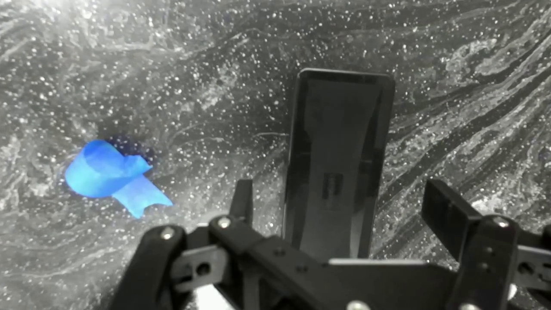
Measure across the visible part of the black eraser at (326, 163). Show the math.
Real span ≈ 5.5 cm
Endpoints: (289, 159), (381, 171)
Span in the image = sqrt((381 - 289)^2 + (171 - 159)^2) = 93 px
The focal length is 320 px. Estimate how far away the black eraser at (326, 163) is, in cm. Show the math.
Distance from the camera = focal length * real span / span in the image = 320 * 5.5 / 93 = 18.9 cm
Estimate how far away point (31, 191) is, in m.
0.194
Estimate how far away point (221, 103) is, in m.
0.179
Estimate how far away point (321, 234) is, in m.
0.197
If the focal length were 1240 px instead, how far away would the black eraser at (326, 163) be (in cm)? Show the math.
Distance from the camera = focal length * real span / span in the image = 1240 * 5.5 / 93 = 73.3 cm
